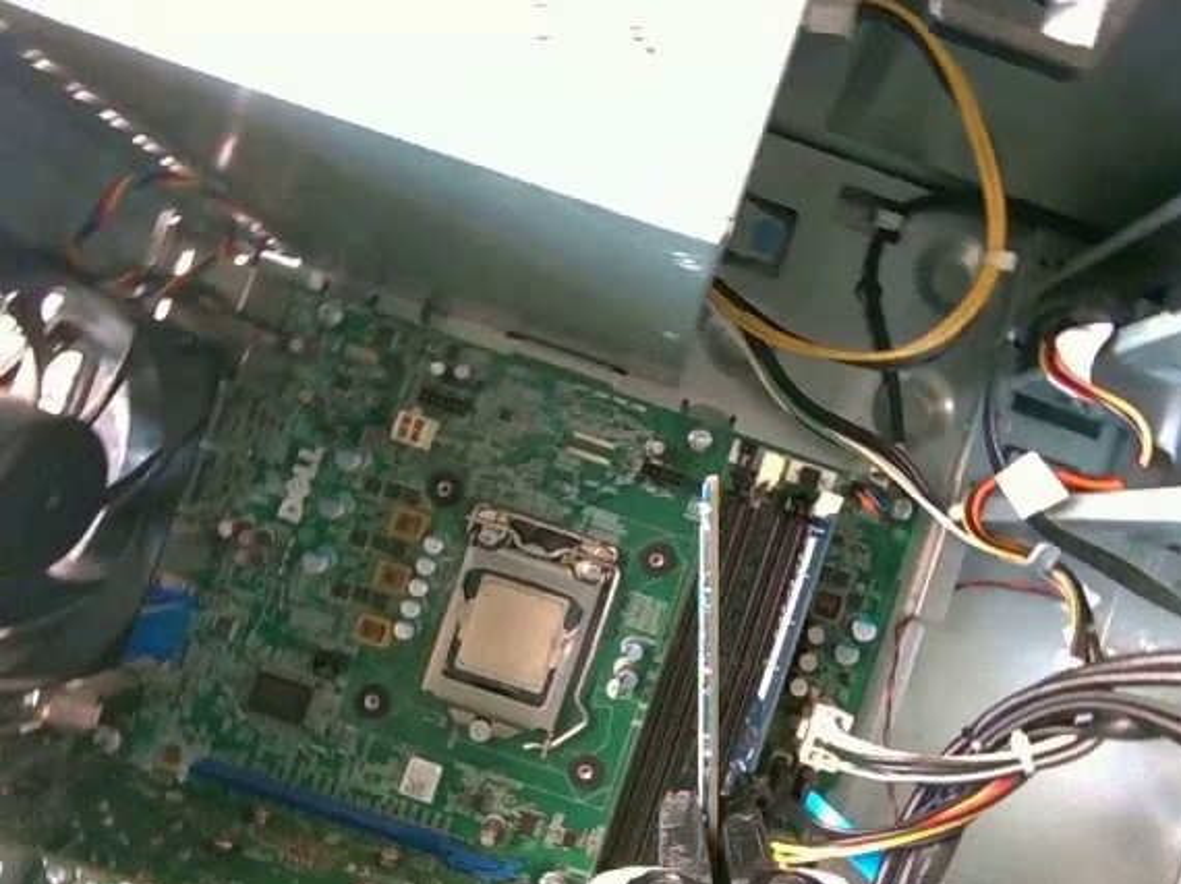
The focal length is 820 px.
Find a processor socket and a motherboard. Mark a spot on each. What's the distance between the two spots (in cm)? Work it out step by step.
Processor socket: pixel (535, 584), depth ≈ 27.0 cm
Motherboard: pixel (411, 642), depth ≈ 27.3 cm
Gap in the image plane ≈ 4.6 cm
Depth gap = 27.3 - 27.0 = 0.3 cm
Total distance = sqrt(gap in the image plane^2 + depth gap^2) = sqrt(4.6^2 + 0.3^2) = 4.6 cm
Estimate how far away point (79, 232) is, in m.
0.193
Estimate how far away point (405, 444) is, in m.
0.275
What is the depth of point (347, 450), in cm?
27.0
